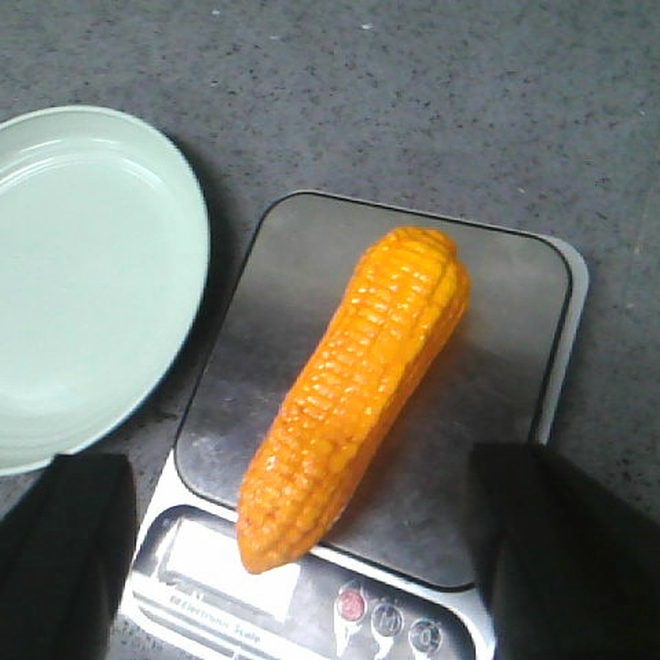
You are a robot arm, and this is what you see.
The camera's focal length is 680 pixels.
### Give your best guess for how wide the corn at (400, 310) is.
about 38 mm

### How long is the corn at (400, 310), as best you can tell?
about 142 mm

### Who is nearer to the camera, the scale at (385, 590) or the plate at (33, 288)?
the scale

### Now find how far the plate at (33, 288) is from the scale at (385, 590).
about 246 mm

